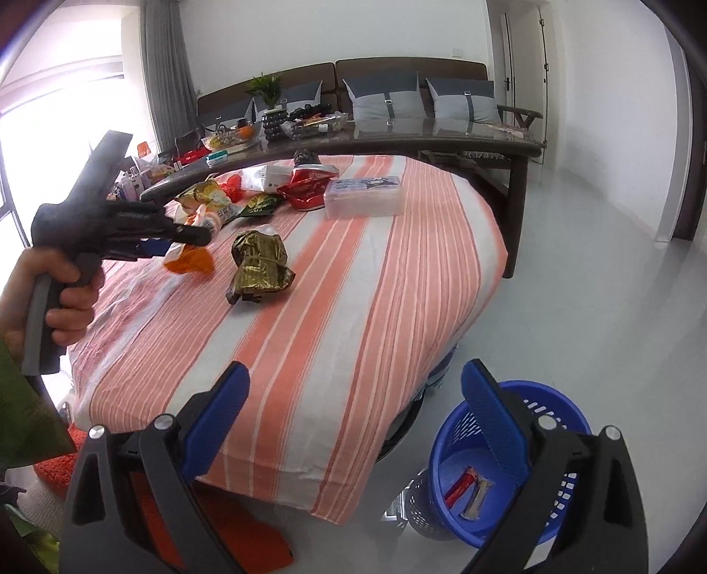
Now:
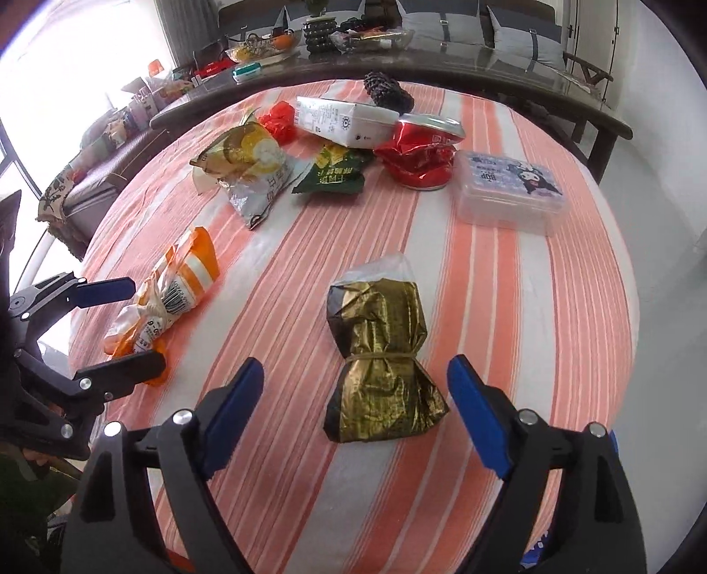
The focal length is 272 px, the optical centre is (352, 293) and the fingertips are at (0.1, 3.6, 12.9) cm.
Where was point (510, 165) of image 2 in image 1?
[363, 180]
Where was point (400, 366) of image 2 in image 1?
[267, 262]
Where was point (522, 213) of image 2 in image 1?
[365, 202]
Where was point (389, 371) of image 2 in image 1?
[260, 262]
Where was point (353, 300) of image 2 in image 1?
[242, 239]
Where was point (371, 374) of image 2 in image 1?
[249, 263]
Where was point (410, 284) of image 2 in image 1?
[276, 236]
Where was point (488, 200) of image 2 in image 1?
[338, 198]
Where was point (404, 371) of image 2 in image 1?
[269, 264]
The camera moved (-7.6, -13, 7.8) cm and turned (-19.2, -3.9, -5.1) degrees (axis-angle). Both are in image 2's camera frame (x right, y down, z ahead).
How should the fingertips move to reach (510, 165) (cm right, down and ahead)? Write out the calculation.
Match in image 1: (363, 180)
Lens distortion: too large to triangulate
Estimated depth ≈ 17.1 cm
Right of the camera ≈ 12.5 cm
Down from the camera ≈ -10.1 cm
Offset = (right, down, depth) − fingertips = (12.5, -10.1, 17.1) − (0.1, 3.6, 12.9) = (12.4, -13.7, 4.2) cm
Is that point where the fingertips would close? no
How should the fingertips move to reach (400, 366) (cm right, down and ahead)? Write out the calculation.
Match in image 1: (267, 262)
Lens distortion: small
Corrected for the turn = (267, 262) rotated by (19.2, 3.9, 5.1) degrees = (287, 156)
Disparity in y = 156 − 366 = -210 px
Pixels from centre = 156 − 293 = -137 px
Depth = (focal length × move down − pixels from centre × move ahead) / disparity = (272 × (-13) − (-137) × 7.8) / (-210) = (-3536 − (-1068.6)) / (-210) = -2467.4 / (-210) = 11.7 cm
Right of the camera = (x − centre x) × depth / focal length = (400 − 352) × 11.7 / 272 = 2.1 cm
Down from the camera = (y − centre y) × depth / focal length = (366 − 293) × 11.7 / 272 = 3.1 cm
Offset = (right, down, depth) − fingertips = (2.1, 3.1, 11.7) − (0.1, 3.6, 12.9) = (2.0, -0.5, -1.2) cm
Is that point where the fingertips would close? maybe
